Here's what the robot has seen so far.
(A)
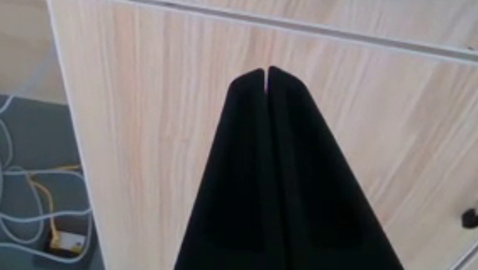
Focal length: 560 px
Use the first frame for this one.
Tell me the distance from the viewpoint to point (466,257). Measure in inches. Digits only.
24.4
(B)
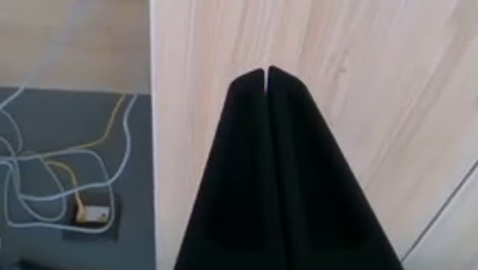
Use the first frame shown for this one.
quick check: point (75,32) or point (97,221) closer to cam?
point (75,32)
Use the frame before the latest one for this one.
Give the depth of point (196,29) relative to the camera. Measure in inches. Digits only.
16.2
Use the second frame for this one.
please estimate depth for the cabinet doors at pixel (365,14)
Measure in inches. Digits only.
21.6
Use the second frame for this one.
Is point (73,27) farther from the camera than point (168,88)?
Yes
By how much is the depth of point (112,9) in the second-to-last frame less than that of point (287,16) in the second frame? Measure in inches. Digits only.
5.4
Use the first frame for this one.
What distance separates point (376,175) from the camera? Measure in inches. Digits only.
20.6
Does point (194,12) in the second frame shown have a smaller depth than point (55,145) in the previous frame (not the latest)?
Yes
